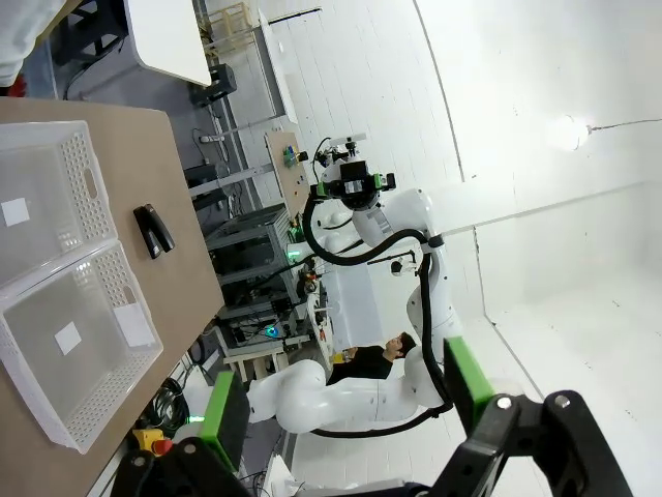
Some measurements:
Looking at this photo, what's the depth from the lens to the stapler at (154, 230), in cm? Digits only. 74
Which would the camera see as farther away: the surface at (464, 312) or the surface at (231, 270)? surface at (464, 312)
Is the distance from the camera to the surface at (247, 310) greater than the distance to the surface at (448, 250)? No
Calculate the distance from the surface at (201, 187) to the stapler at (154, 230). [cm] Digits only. 172
